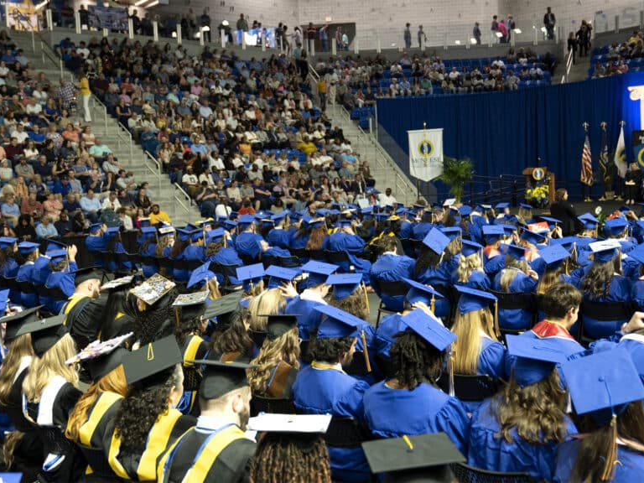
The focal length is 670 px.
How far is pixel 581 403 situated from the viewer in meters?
2.19

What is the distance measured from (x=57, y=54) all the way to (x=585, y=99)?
52.8ft

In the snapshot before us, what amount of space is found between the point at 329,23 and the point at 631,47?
1247cm

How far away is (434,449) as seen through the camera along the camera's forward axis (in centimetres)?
207

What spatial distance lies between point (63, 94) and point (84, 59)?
2.22m

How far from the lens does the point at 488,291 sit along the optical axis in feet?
18.9

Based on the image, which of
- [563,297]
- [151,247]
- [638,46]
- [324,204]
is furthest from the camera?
[638,46]

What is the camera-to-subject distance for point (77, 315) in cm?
547

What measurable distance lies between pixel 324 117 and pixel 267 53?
495cm

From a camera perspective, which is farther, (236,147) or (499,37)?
(499,37)

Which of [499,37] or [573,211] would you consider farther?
[499,37]

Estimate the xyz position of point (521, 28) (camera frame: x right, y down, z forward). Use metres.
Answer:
(7.73, -8.28, 26.15)

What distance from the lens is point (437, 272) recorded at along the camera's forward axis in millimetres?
6659

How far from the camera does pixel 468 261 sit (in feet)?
20.1

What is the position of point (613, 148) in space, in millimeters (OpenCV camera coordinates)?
(8786, -2819, 20344)

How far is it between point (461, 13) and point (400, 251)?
72.9 ft

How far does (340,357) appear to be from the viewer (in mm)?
3376

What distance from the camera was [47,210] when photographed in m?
12.8

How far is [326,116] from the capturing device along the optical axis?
2233 centimetres

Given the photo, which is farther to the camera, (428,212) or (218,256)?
(428,212)

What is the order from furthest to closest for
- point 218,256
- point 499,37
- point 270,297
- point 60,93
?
point 499,37, point 60,93, point 218,256, point 270,297

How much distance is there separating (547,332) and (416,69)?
2144cm

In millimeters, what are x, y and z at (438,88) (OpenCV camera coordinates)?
(4144, -5423, 23850)
